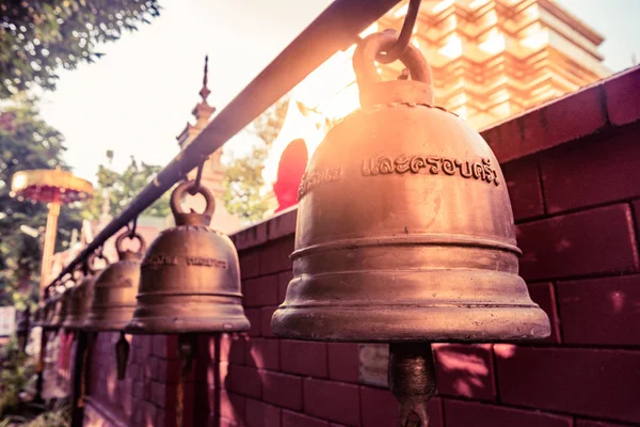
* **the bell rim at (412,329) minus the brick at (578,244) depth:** -24.4 centimetres
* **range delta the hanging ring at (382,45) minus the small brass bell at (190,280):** -42.2 centimetres
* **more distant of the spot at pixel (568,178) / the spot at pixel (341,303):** The spot at pixel (568,178)
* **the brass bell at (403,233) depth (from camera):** 58.4 centimetres
